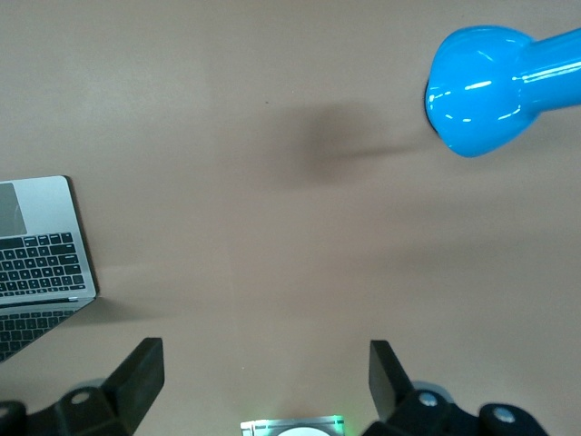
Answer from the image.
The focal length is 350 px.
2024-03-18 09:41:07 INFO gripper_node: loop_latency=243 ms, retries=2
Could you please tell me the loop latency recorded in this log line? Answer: The recorded loop latency is 243 ms.
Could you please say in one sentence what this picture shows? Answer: It shows a beige surface seen from a robot's or hand-held gripper's camera, with part of a laptop, a shiny blue rounded object and a partly visible pale object around the edges.
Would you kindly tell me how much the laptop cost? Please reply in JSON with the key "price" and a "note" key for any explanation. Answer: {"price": null, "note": "I'm sorry, but the price can't be told from the photo."}
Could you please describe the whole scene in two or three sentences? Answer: The photo looks down on a plain beige surface with a few things around its edges. A silver laptop with a dark keyboard is partly in view on the left, and a glossy bright blue object with a rounded end reaches in from the upper right. Two dark gripper fingers show at the bottom, with a partly visible pale object with green-tinted edges between them.
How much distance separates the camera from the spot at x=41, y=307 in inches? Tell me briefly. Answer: From the viewpoint of this photo, the spot at x=41, y=307 is 23.4 inches away.
